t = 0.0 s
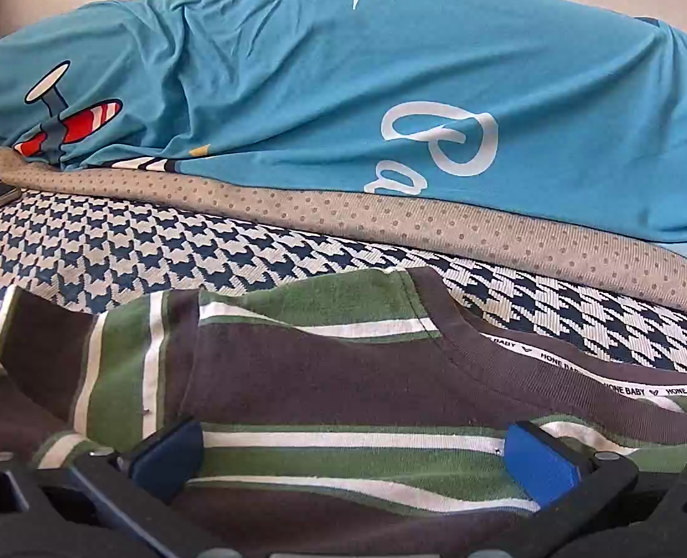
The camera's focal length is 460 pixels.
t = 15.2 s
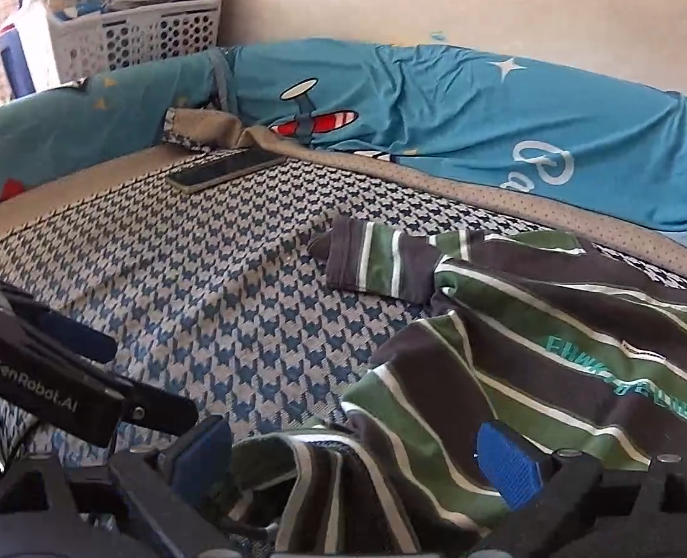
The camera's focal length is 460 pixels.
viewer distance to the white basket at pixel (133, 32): 68.9 centimetres
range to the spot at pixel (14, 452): 25.0 centimetres
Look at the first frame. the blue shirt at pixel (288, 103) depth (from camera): 30.8 centimetres
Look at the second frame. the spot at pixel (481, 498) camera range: 20.8 centimetres
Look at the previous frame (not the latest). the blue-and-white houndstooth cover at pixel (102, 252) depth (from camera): 25.2 centimetres
